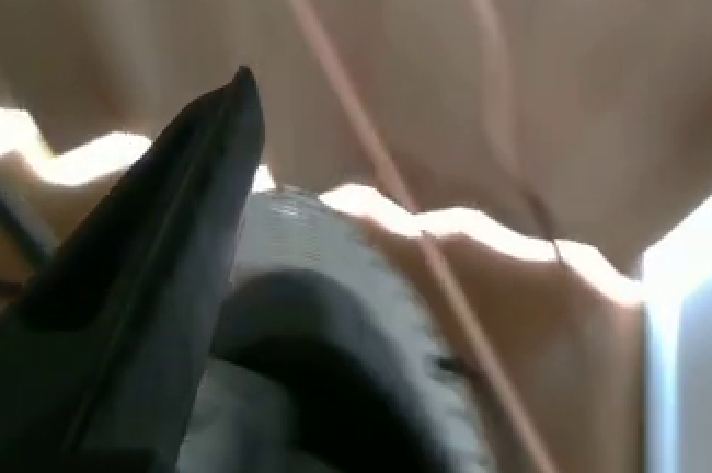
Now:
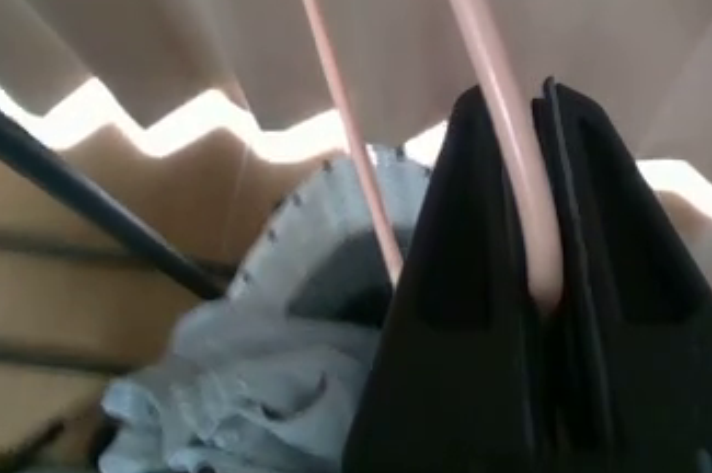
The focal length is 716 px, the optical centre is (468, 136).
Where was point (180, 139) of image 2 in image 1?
[88, 172]
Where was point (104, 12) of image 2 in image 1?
[33, 37]
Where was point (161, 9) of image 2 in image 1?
[91, 42]
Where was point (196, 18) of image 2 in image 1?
[125, 54]
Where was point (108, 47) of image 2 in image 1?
[29, 75]
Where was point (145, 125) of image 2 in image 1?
[56, 153]
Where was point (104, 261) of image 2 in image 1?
out of view
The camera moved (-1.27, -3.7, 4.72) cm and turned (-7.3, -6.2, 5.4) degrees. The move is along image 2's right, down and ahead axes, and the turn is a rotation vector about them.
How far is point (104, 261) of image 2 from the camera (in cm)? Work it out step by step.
Same point in image 1: out of view, so can't triangulate
Estimated depth ~ 99.3 cm
